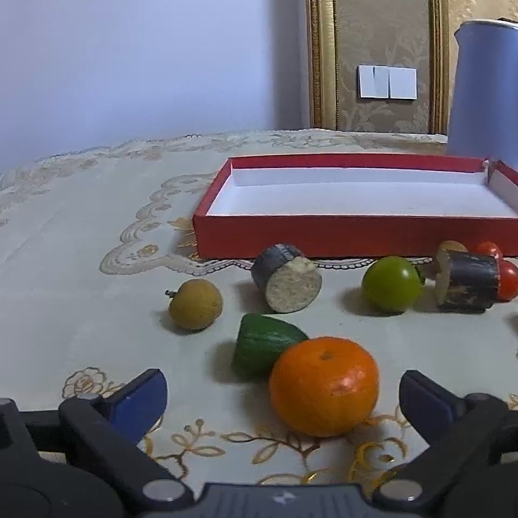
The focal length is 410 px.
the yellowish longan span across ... 3.1 centimetres
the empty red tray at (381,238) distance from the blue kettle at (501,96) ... 38.0 centimetres
